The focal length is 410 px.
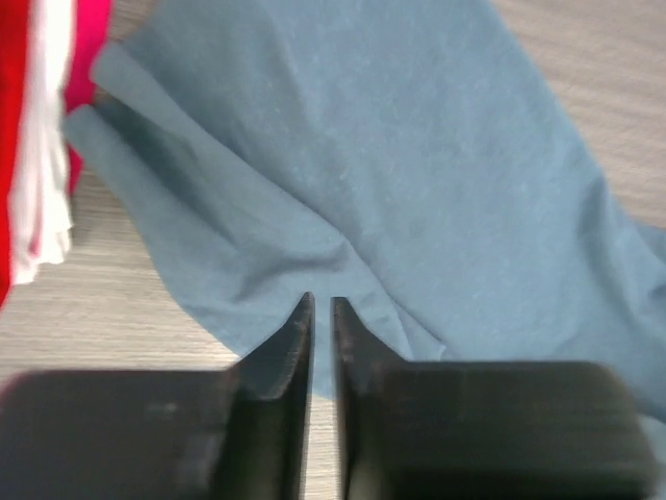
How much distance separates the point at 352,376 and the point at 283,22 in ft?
0.716

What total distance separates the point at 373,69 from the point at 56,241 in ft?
0.655

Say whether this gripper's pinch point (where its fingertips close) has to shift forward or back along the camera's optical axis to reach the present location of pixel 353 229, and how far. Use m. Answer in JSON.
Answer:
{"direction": "forward", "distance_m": 0.119}

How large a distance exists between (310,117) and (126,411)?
0.765ft

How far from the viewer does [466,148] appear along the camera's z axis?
275 mm

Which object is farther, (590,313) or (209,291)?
(590,313)

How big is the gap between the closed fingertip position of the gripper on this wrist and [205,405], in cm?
11.5

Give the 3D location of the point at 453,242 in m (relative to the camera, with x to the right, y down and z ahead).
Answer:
(0.084, -0.007, 0.289)

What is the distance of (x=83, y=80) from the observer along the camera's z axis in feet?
0.674

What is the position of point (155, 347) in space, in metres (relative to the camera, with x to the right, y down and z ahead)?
(-0.111, 0.059, 0.253)

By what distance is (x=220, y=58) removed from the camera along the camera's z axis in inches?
8.87

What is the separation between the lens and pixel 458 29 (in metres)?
0.255

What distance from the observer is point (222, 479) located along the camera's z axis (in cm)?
4.1

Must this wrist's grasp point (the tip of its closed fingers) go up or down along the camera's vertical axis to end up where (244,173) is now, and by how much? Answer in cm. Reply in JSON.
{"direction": "up", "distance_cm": 6.5}

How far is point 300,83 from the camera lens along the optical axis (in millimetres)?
239

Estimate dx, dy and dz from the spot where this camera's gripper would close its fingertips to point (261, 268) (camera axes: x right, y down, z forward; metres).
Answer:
(-0.042, -0.008, 0.108)

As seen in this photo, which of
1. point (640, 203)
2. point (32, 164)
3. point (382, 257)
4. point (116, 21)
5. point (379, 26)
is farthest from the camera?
point (640, 203)

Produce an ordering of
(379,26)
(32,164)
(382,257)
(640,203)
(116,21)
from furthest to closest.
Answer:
(640,203), (382,257), (379,26), (116,21), (32,164)

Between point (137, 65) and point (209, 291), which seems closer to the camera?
point (137, 65)

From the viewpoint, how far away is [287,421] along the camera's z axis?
70 mm

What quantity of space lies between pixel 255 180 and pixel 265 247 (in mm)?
41

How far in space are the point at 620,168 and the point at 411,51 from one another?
0.631ft

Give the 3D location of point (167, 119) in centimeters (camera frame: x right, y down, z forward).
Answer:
(-9.3, -7.4, 22.6)

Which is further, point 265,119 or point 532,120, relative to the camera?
point 532,120

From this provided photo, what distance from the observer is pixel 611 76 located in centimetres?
29.0

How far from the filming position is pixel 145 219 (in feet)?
0.769

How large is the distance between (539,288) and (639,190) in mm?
112
